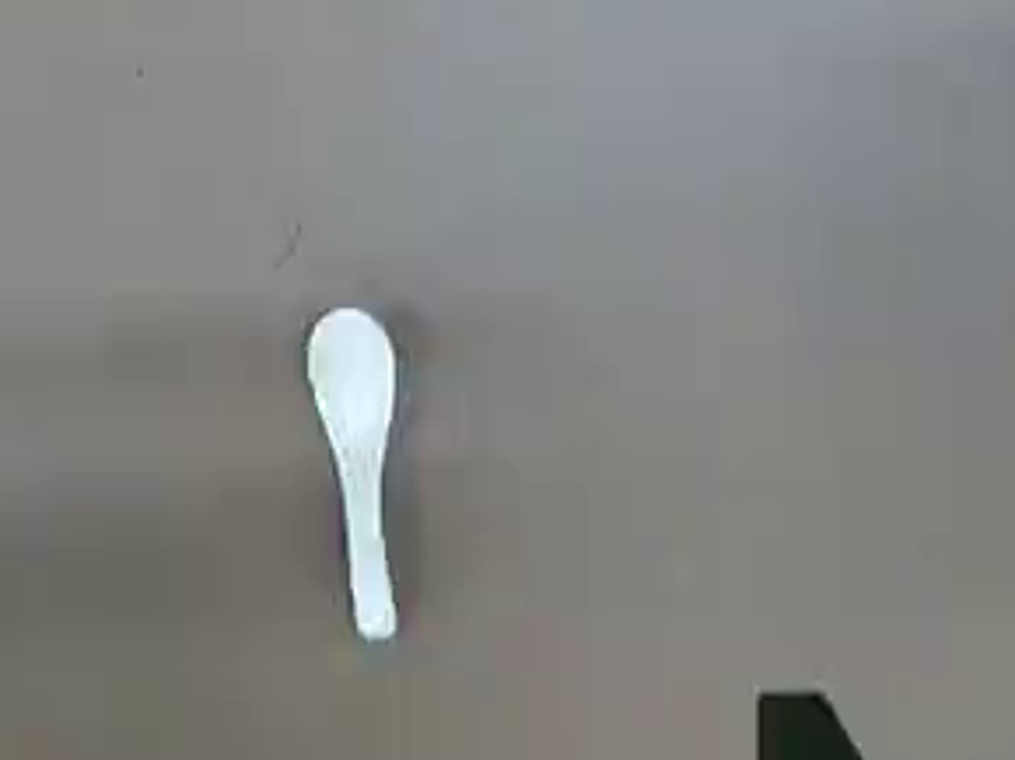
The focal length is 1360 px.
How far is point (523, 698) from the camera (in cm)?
59.5
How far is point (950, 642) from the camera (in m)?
0.59
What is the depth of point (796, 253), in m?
0.58
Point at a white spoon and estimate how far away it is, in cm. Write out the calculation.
Pixel: (351, 355)
Opposite edges: (351, 309), (355, 621)
Span in pixels = sqrt((355 - 351)**2 + (621 - 309)**2) = 312 px
Actual span ~ 13.8 cm
Distance from the camera = focal length * actual span / span in pixels = 1360 * 13.8 / 312 = 60.2 cm
